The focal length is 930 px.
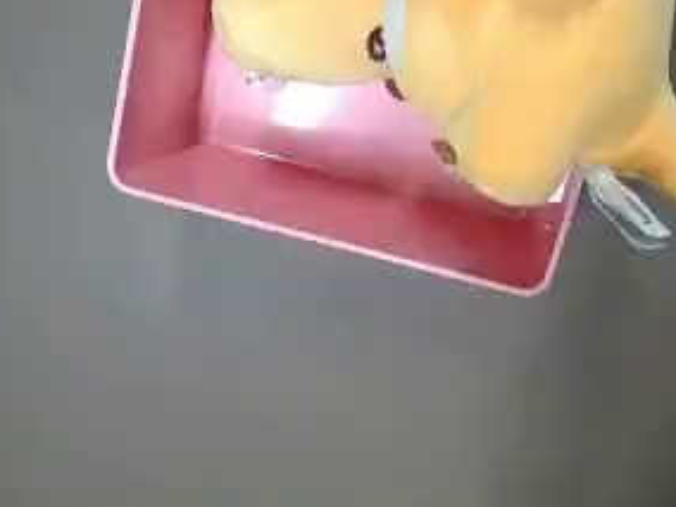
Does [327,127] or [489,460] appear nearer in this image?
[327,127]

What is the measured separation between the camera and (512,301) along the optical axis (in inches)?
23.48

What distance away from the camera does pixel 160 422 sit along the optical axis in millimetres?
662

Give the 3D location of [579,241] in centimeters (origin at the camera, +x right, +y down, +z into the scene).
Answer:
(15.4, -0.8, 57.7)

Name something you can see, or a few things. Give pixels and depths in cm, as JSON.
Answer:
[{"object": "box", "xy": [334, 213], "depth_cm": 53.3}]

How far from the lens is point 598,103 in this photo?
0.36 m

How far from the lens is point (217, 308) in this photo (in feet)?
2.06

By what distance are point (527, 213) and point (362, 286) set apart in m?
0.12

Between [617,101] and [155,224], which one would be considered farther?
[155,224]

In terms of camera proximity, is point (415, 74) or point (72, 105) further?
point (72, 105)

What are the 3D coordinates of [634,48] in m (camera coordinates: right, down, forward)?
(0.116, -0.081, 0.350)

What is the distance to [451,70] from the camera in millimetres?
365

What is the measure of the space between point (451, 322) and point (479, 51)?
28.4 cm

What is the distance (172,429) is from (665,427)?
1.112ft

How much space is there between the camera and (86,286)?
2.087ft

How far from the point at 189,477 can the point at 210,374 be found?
8.3 cm

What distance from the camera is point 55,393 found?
66.6 centimetres

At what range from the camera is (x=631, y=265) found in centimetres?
57.7
